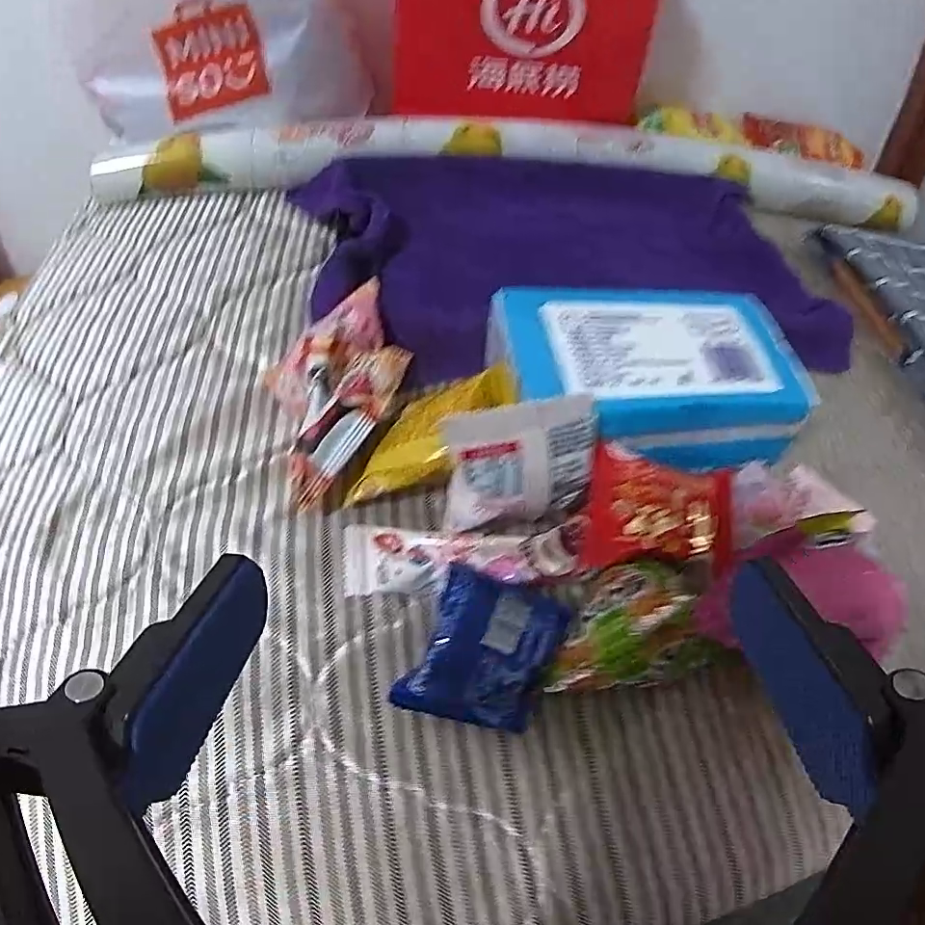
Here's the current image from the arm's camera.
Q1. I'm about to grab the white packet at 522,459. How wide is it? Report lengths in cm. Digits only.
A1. 6.0

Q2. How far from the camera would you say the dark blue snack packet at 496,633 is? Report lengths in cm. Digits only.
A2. 21.2

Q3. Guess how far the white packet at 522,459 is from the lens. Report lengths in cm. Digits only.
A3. 22.8

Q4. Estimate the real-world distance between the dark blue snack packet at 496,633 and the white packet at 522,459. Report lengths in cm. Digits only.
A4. 6.8

